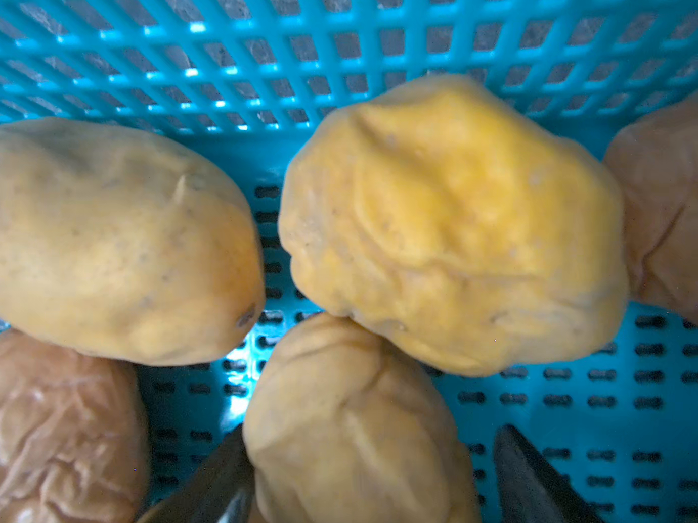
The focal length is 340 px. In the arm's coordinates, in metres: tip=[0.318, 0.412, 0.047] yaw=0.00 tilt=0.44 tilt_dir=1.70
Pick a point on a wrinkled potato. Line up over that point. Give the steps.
Wrinkled potato: at (346, 472)
Where the gripper would land: (384, 438)
Error right in the picture ≈ -0.006 m
Error up in the picture ≈ 0.007 m, ignoring height (the point only appears below the landing spot because of the viewpoint)
Picture right, in the arm's axes = (cos(yaw), sin(yaw)) = (cos(0.00), sin(0.00)) = (1.000, 0.000)
Picture up, in the arm's axes = (-sin(yaw), cos(yaw)) = (0.000, 1.000)
Move = error right * picture right + error up * picture up = -0.006 * (1.000, 0.000) + 0.007 * (0.000, 1.000) = (-0.006, 0.007) m
New position = tip + move = (0.318, 0.412) + (-0.006, 0.007) = (0.312, 0.419) m
Distance to move = sqrt((-0.006)^2 + 0.007^2) = 0.009 m
Already lined up (within 0.02 m)? 0.009 < 0.02, so yes
